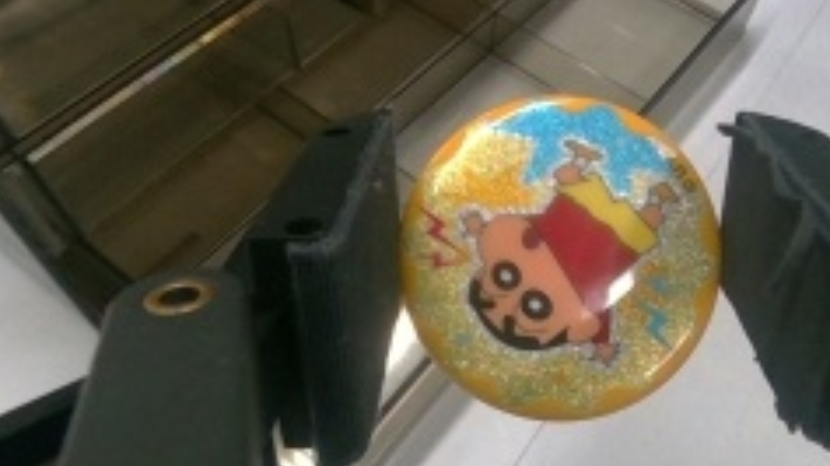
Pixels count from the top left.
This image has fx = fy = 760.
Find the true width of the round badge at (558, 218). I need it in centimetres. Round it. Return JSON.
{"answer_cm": 4}
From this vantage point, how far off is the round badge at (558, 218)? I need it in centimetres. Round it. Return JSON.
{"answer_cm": 9}
